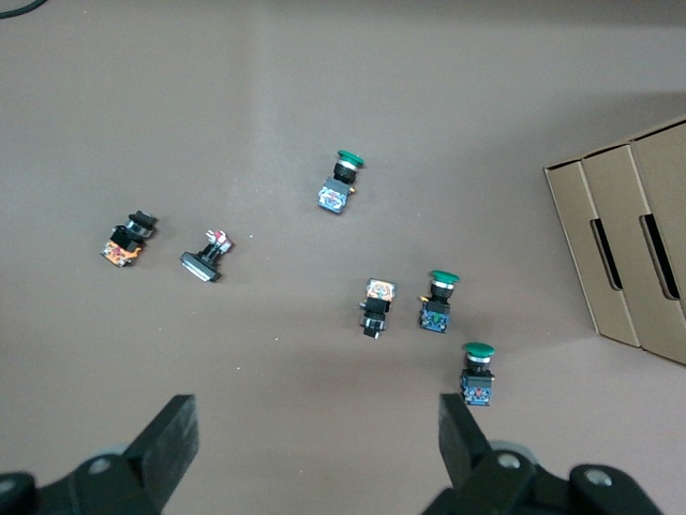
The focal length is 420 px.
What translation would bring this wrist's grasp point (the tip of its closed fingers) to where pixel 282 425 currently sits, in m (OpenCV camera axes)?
(-0.077, 0.171, 0.412)

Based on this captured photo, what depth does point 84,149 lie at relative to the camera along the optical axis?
56.2cm

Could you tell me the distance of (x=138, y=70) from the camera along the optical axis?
55.6 centimetres

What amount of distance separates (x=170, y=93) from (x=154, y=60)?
5.0cm

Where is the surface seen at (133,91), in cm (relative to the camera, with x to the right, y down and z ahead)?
(-28.8, -22.7, 55.8)

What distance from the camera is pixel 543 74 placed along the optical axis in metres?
0.547

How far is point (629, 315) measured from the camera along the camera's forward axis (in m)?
0.474

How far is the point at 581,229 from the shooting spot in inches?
20.19

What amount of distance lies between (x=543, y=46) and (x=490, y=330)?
386 mm

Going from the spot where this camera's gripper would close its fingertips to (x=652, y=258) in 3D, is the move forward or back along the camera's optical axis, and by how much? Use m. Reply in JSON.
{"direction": "forward", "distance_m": 0.243}

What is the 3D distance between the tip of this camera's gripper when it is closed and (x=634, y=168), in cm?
39.4

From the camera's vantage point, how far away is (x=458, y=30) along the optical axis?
1.793 ft

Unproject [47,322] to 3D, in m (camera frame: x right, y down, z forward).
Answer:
(-0.417, 0.088, 0.574)

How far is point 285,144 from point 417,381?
1.210 feet

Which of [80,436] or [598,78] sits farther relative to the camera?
[80,436]

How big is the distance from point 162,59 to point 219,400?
0.472 m

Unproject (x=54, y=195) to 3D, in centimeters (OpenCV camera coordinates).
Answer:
(-40.2, -8.7, 56.6)

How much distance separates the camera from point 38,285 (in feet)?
1.877

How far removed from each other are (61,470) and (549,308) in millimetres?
719

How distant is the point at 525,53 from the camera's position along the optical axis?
54.6cm

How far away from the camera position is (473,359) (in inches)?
21.34

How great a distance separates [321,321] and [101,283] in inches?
12.16

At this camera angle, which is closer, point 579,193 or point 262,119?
point 579,193

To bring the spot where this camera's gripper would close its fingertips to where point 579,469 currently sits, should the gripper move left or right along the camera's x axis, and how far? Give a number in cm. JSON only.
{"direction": "right", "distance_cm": 6.8}

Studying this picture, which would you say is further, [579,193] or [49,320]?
[49,320]
